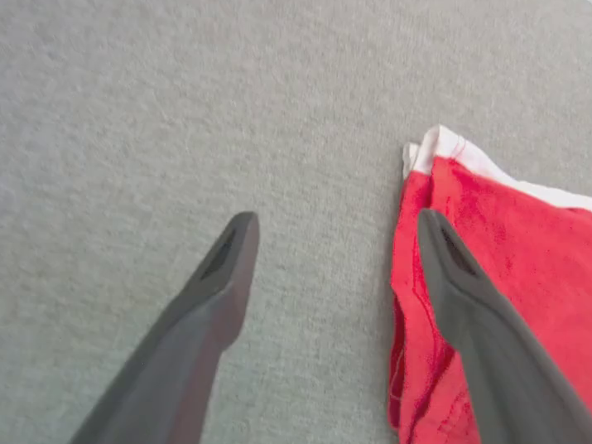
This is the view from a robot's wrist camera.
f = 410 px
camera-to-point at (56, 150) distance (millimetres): 157
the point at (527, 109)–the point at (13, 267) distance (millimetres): 279
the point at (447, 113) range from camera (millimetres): 222
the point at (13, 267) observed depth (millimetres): 146
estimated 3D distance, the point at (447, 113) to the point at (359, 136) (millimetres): 61
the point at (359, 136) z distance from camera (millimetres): 200
